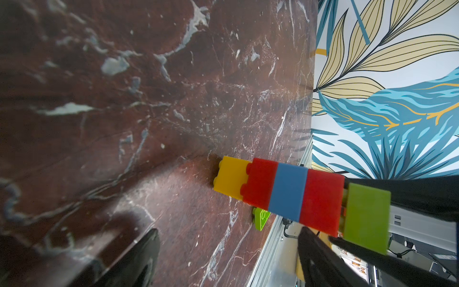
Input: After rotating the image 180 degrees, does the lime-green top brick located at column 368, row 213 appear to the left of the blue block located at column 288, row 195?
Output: yes
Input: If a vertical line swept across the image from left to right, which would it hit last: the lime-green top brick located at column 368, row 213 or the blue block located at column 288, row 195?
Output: the lime-green top brick
